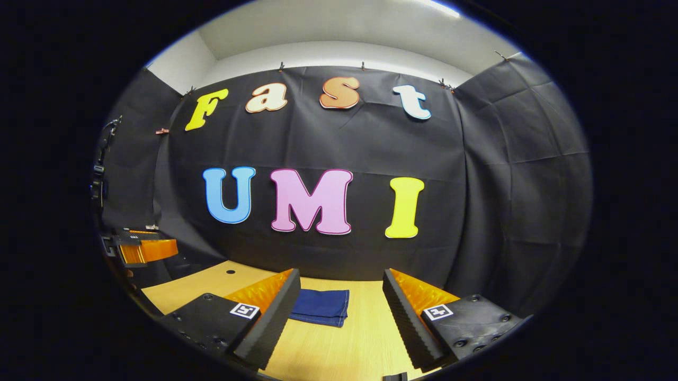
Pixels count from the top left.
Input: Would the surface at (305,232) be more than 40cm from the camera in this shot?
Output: Yes.
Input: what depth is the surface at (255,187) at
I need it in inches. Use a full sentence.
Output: The surface at (255,187) has a depth from the camera of 25.6in.
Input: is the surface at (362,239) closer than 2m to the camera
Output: Yes.
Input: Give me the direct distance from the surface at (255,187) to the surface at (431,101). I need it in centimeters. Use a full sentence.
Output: Measured in 3D, the distance from the surface at (255,187) to the surface at (431,101) is 93.0cm.
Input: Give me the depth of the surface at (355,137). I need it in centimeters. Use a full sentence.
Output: The distance from the camera to the surface at (355,137) is 62.7cm.
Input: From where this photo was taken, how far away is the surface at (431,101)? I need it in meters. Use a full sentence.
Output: The camera sees the surface at (431,101) at a depth of 0.615m.
